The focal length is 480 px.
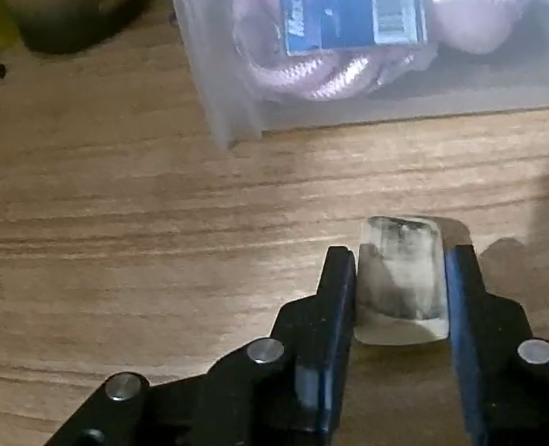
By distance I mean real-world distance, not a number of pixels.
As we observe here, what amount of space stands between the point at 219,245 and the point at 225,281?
14mm

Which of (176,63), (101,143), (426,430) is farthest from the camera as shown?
(176,63)

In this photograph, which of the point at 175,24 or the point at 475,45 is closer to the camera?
the point at 475,45

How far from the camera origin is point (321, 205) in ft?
0.54

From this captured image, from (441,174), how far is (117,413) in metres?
0.14

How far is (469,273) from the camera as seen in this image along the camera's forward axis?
102 mm

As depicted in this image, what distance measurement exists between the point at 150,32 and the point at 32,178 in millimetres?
105

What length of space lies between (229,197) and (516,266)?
0.10 metres

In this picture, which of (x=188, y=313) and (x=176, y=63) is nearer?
(x=188, y=313)

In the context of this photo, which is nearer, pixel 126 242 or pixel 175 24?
pixel 126 242

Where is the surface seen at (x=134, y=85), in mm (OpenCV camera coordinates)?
(-70, -62, 218)

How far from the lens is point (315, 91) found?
16.8 cm

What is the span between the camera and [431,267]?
0.13 meters

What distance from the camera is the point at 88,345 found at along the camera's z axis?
0.487 feet

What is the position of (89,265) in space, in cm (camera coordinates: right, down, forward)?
(-6.8, 1.7, 16.5)

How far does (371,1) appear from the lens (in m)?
0.13

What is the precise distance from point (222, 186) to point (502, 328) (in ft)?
0.39

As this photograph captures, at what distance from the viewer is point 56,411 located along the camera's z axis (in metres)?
0.14

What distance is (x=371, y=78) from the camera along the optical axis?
0.533 ft

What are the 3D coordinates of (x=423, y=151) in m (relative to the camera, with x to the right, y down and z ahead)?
(0.056, -0.027, 0.172)

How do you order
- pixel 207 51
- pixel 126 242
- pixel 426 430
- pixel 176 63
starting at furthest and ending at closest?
pixel 176 63, pixel 126 242, pixel 207 51, pixel 426 430

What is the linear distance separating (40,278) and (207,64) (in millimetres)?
100

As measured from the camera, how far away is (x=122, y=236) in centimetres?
17.1
